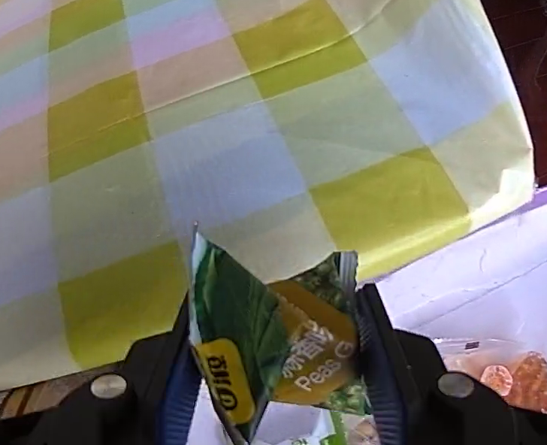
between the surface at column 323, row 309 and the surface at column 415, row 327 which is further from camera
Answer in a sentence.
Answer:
Of the surface at column 323, row 309 and the surface at column 415, row 327, the more remote from the camera is the surface at column 415, row 327.
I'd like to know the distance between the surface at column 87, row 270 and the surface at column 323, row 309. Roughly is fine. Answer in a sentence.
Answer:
A string stretched from the surface at column 87, row 270 to the surface at column 323, row 309 would measure 12 cm.
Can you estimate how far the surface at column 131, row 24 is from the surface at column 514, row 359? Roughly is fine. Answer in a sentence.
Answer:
Between the surface at column 514, row 359 and the surface at column 131, row 24, the distance is 30 cm.
